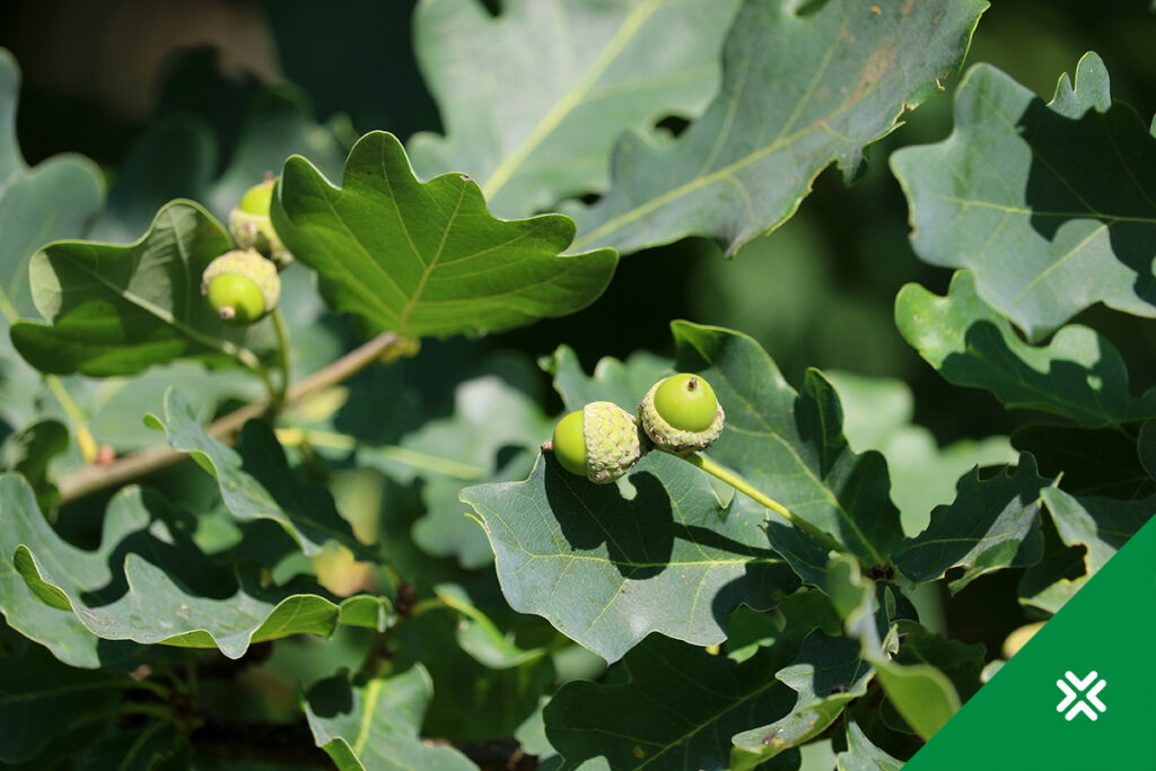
I'd like the distance from the camera to the green oak leaf seen at 429,247. (Unit: inches)
around 13.3 inches
Can you tell how far the green acorn seen at 596,441 is from the camera, in inches?
around 11.8 inches
The cluster of acorns seen at 641,432 and the spot at pixel 683,157: which is further from the camera?
the spot at pixel 683,157
Quick one: depth of the spot at pixel 192,178, in inches?
around 19.2 inches
Who is nearer to the camera, the spot at pixel 590,499 or the spot at pixel 728,117?
the spot at pixel 590,499
